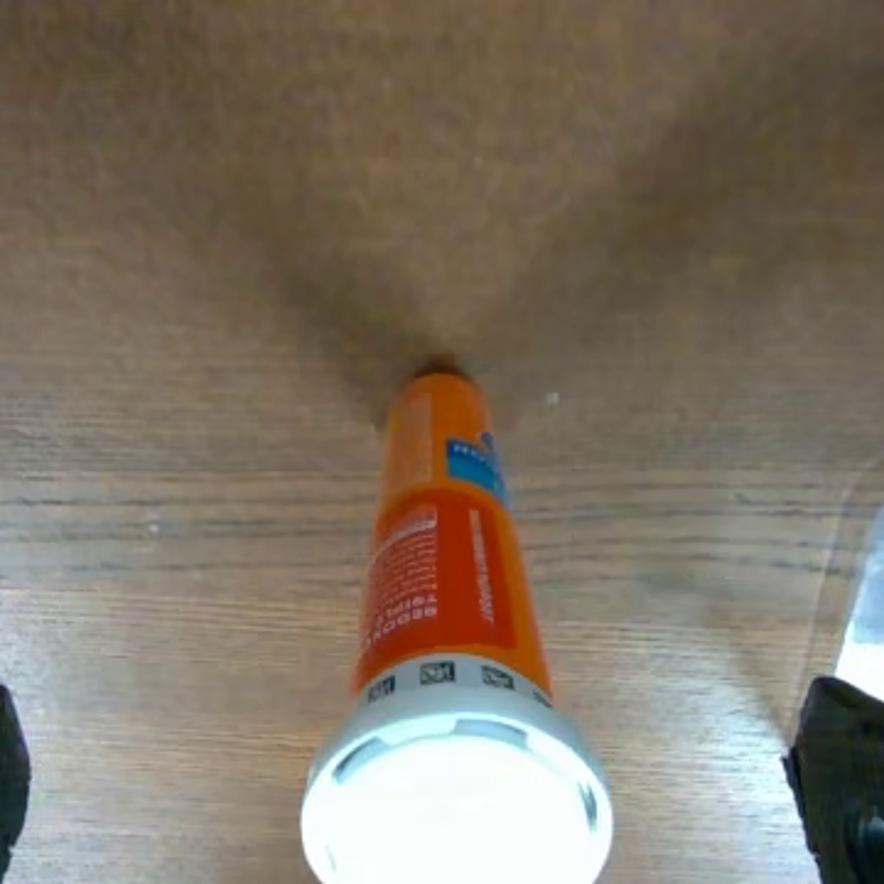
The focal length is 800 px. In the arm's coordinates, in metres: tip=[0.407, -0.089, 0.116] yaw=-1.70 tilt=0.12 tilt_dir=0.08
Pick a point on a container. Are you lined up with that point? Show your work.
Container: at (455, 784)
Spot straight below the gripper: (410, 726)
Offset right in the image ≈ 0.005 m
Offset up in the image ≈ 0.001 m
Image right, in the arm's axes = (cos(yaw), sin(yaw)) = (cos(-1.70), sin(-1.70)) = (-0.129, -0.992)
Image up, in the arm's axes = (-sin(yaw), cos(yaw)) = (0.992, -0.129)
Move = offset right × image right + offset up × image up = 0.005 × (-0.129, -0.992) + 0.001 × (0.992, -0.129) = (0.000, -0.005) m
Target = tip + move = (0.407, -0.089) + (0.000, -0.005) = (0.407, -0.094) m
Distance to move = √(0.000² + (-0.005)²) = 0.005 m
Lined up (within 0.02 m)? 0.005 < 0.02, so yes
